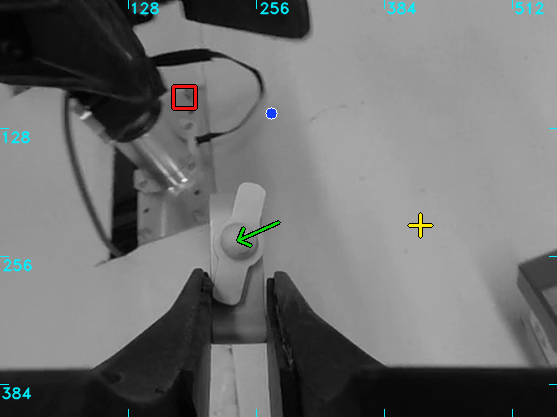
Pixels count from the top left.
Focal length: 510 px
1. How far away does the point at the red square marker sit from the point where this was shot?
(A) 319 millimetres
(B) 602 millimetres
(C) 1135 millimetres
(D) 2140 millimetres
B
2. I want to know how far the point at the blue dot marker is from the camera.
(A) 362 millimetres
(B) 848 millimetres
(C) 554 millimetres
C
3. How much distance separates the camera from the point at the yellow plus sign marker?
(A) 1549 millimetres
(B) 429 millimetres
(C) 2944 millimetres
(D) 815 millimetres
B
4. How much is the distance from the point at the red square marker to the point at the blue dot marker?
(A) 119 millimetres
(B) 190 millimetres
A
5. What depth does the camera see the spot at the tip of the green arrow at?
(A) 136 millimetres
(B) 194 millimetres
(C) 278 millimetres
A
